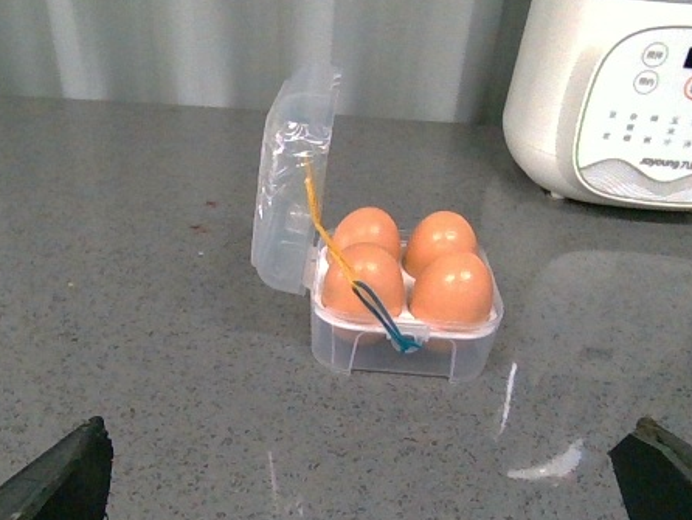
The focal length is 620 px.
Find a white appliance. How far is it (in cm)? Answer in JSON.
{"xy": [655, 92], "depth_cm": 45.0}
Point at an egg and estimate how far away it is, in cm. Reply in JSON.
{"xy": [444, 232], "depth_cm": 34.5}
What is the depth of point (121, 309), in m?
0.367
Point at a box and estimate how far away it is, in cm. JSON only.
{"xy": [286, 253], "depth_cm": 30.1}
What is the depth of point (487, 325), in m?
0.313
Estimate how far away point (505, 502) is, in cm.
25.8
